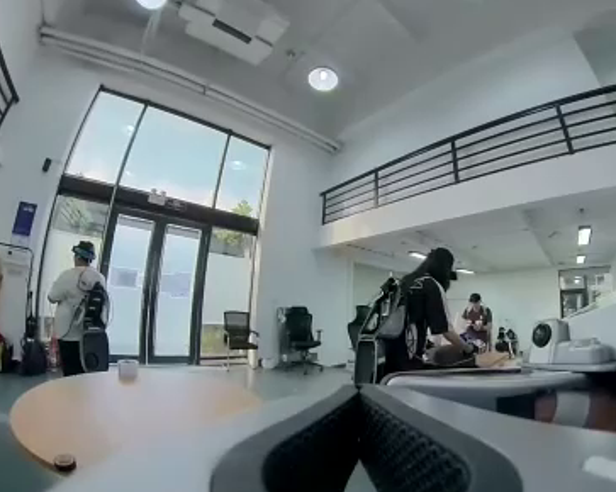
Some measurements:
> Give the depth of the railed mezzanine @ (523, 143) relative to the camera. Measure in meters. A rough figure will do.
2.67 meters
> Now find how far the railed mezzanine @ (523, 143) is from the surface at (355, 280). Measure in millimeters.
4782 millimeters
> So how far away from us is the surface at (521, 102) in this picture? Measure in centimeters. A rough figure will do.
273 centimeters
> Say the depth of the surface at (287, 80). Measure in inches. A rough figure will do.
212 inches
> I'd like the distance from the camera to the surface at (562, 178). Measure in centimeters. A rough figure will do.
211 centimeters
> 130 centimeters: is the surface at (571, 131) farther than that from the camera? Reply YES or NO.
YES
